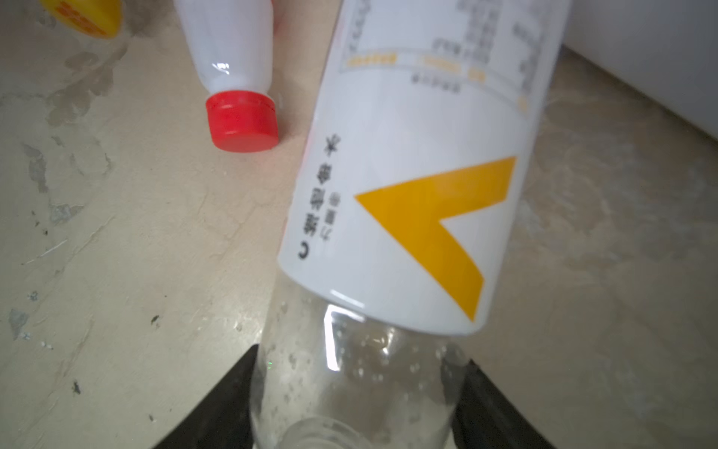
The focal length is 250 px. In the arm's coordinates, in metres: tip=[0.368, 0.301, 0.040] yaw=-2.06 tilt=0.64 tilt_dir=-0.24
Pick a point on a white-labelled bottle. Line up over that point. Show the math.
White-labelled bottle: at (408, 174)
Going straight down, the gripper lands at: (365, 347)
Gap right in the image ≈ 0.020 m
Gap up in the image ≈ 0.054 m
Image right, in the arm's axes = (cos(yaw), sin(yaw)) = (cos(-2.06), sin(-2.06)) = (-0.470, -0.883)
Image up, in the arm's axes = (-sin(yaw), cos(yaw)) = (0.883, -0.470)
Move = gap right × image right + gap up × image up = 0.020 × (-0.470, -0.883) + 0.054 × (0.883, -0.470) = (0.038, -0.043) m
Target = tip + move = (0.368, 0.301) + (0.038, -0.043) = (0.406, 0.258) m
Length of the move = √(0.038² + (-0.043)²) = 0.057 m
Lined up to begin with (within 0.02 m)? 0.057 ≥ 0.02, so no
